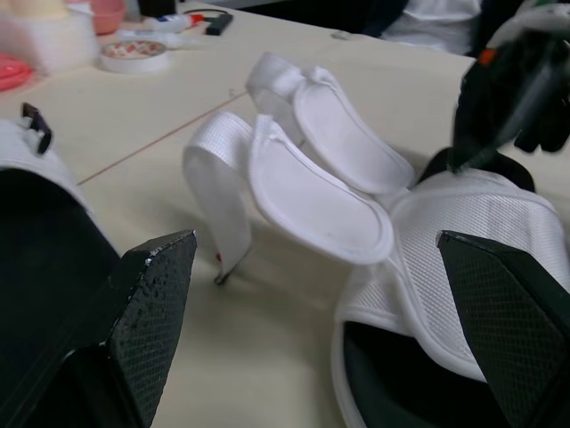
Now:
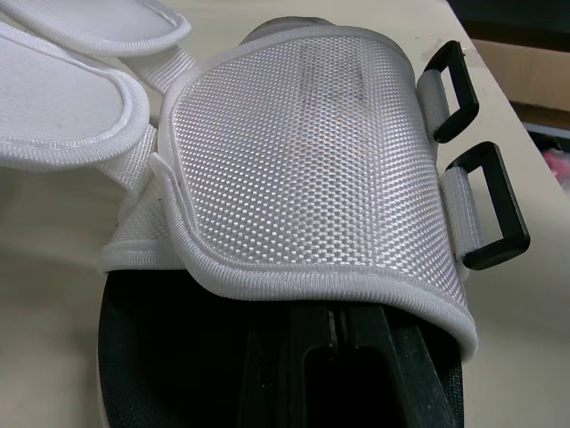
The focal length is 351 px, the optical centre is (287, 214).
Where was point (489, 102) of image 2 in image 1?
out of view
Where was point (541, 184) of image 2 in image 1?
out of view
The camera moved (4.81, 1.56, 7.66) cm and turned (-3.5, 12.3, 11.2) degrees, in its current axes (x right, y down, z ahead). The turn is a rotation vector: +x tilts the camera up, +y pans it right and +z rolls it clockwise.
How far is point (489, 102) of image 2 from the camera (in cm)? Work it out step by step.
In image 1: out of view, so can't triangulate
Estimated depth ≈ 25.5 cm
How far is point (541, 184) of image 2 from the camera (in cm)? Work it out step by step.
In image 1: out of view, so can't triangulate
Estimated depth ≈ 18.2 cm
